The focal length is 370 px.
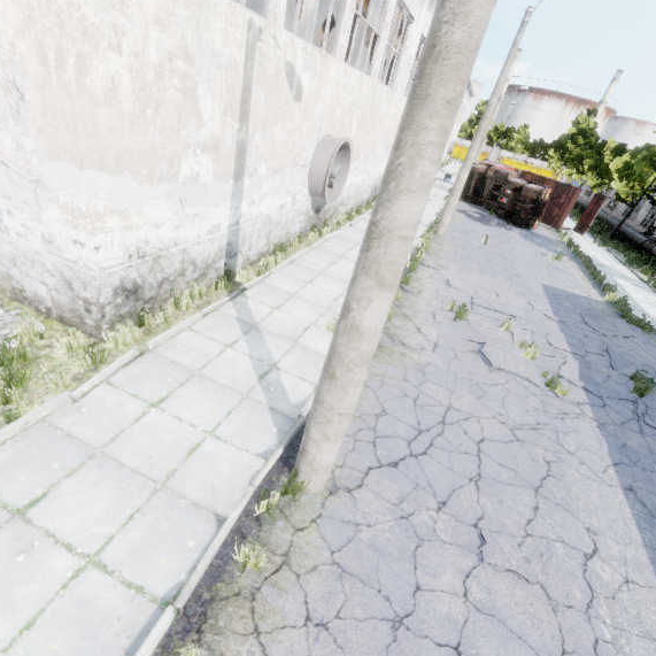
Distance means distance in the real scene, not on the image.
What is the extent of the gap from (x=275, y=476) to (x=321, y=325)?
4317 mm

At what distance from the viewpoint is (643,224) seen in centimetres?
3779

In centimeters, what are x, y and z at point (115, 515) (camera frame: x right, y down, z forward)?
(-244, 215, 411)

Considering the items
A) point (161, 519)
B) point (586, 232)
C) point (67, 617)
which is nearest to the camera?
point (67, 617)

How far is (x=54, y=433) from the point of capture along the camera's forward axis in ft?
15.7

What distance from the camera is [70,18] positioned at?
427 cm

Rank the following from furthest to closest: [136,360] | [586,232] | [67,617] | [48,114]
[586,232]
[136,360]
[48,114]
[67,617]

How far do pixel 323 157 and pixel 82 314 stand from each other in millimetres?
8491

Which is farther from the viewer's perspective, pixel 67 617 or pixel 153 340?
pixel 153 340

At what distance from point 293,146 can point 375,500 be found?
9299 mm

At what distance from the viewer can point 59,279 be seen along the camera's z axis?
20.3 ft

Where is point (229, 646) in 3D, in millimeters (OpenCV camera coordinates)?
(-939, 3024, 3359)

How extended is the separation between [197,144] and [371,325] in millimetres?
5471

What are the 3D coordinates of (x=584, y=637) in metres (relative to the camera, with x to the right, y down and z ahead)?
(2.98, 3.61, 4.18)

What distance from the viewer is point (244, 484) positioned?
4724 mm

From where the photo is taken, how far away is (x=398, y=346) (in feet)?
28.8

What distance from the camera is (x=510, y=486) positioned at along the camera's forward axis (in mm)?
5872

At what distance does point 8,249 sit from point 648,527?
1156 cm

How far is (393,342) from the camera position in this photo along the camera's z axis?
8.85 metres

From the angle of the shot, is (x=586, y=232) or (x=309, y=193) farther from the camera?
(x=586, y=232)

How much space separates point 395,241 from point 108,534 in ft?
14.1

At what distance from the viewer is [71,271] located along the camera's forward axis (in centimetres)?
598
